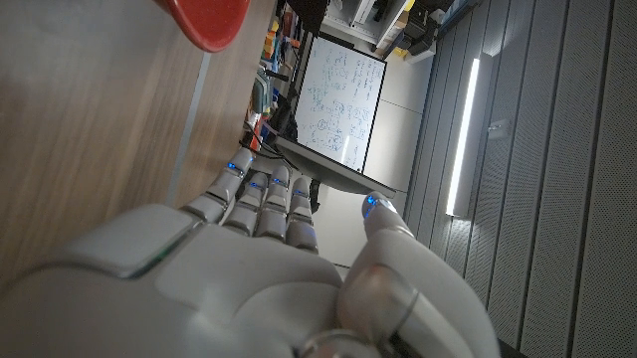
how far is the surface at [360, 57] from the whiteboard located at [340, 110] in real life
I need it in cm. 50.1 centimetres.
What's the spatial distance between the surface at [124, 166] and the surface at [158, 155] in cm? 4.1 centimetres.
I want to know how far the whiteboard located at [340, 110] is from the camera. I need it in cm. 205.8 centimetres.
The surface at [158, 155] is how far from the camera in cm? 20.2 centimetres.
how far away is the surface at [180, 103] from the camera in this shot
I need it in cm. 21.7 centimetres.
If you stretched a string from the surface at [352, 253] straight to the surface at [343, 104], how long would it be in cm? 149.3 centimetres.
Quick one: depth of the surface at [360, 57] in cm? 206.3 centimetres.
Which would the camera see as farther away: the surface at [352, 253] or the surface at [124, 166]? The surface at [352, 253].
